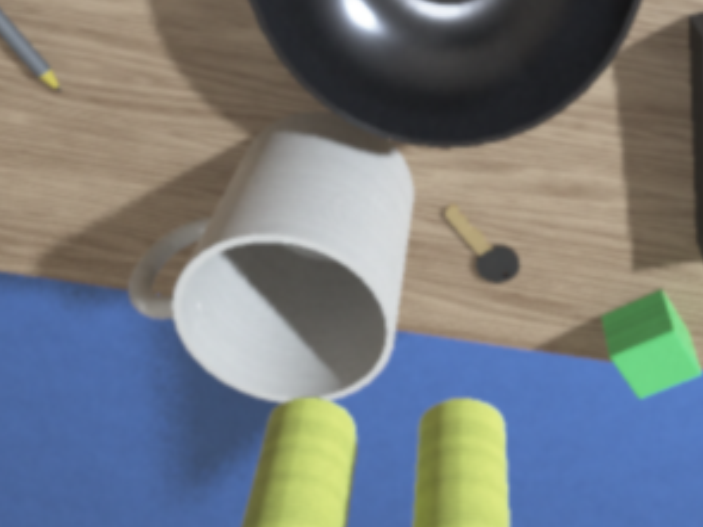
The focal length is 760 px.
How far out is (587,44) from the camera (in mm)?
298

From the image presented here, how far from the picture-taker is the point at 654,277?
0.399 m

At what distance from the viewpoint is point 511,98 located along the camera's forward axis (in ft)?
1.048

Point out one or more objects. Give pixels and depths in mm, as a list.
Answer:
- mug (289, 292): 393 mm
- key (489, 253): 401 mm

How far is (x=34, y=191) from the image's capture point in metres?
0.424

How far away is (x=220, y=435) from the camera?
1792mm

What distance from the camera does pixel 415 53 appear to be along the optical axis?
1.099 feet
